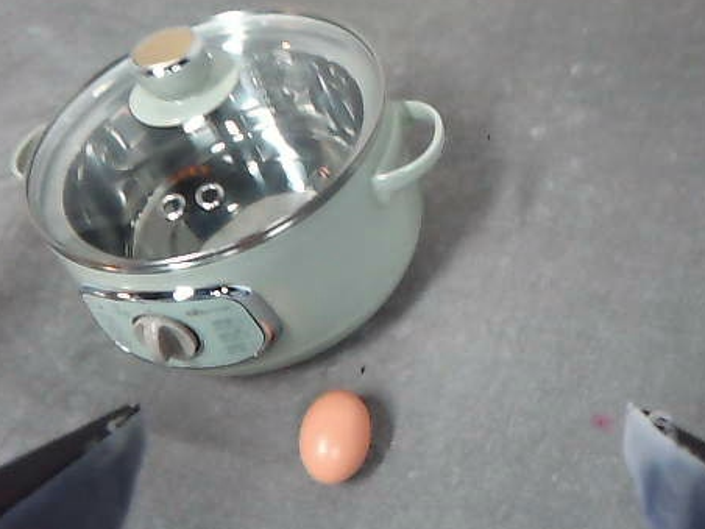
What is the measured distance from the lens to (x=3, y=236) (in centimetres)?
65.9

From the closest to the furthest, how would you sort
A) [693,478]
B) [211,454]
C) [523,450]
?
[693,478], [523,450], [211,454]

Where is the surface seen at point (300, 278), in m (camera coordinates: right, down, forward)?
(-0.030, 0.008, 0.412)

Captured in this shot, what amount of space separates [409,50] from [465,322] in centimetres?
32.2

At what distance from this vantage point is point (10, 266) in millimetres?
632

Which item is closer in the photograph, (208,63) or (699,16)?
(208,63)

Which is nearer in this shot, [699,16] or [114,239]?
[114,239]

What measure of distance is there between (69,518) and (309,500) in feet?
1.123

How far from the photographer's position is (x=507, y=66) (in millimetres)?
633

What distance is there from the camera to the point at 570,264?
484mm

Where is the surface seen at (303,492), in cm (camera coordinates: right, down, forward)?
(-3.0, 14.0, 43.2)

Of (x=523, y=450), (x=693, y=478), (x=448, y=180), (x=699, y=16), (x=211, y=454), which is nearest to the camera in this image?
(x=693, y=478)

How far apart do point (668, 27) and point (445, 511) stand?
467 mm

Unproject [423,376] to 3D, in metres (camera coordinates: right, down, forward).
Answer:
(0.047, 0.075, 0.461)

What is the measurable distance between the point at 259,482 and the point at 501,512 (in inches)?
5.97

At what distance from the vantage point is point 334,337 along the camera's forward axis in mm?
461

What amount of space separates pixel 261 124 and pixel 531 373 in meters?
0.264

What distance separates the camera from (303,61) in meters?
0.493

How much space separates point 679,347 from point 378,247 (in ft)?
0.650

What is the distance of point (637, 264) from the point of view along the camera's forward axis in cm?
47.0

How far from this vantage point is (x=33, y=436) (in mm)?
510

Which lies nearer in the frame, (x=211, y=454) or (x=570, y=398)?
(x=570, y=398)

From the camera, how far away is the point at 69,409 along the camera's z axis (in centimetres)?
51.8
